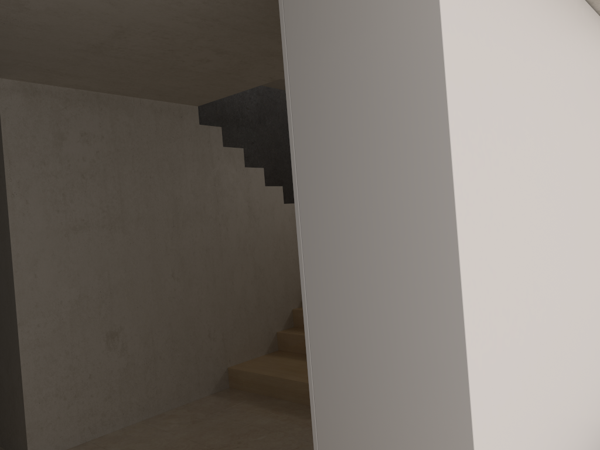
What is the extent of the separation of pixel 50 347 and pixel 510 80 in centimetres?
323

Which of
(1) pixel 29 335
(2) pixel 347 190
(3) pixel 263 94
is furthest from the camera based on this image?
(3) pixel 263 94

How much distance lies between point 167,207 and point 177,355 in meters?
1.22

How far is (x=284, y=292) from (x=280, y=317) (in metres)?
0.25

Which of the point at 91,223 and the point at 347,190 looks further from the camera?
the point at 91,223

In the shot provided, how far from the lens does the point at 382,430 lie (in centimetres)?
165

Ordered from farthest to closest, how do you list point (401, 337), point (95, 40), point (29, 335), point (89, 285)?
point (89, 285), point (29, 335), point (95, 40), point (401, 337)

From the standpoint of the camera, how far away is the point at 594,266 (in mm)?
2604

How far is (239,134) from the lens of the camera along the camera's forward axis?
598cm

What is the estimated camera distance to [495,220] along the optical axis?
5.46ft

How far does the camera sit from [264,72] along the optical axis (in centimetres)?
368

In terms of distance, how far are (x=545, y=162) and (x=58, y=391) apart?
3.29 metres

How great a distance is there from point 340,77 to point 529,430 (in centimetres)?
136

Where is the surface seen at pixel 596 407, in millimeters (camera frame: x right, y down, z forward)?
(1419, 873, 2485)

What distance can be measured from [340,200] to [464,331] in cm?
56

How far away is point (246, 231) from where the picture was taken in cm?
489

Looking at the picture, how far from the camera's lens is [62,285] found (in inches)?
141

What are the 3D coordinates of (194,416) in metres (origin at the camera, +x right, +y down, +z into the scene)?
(-0.80, 1.47, 3.97)

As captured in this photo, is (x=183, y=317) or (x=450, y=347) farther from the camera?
(x=183, y=317)

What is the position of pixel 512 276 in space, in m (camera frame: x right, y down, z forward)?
(0.72, 0.17, 1.75)

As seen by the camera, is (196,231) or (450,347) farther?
(196,231)

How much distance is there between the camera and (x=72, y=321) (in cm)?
362

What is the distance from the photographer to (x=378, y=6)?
1574 mm
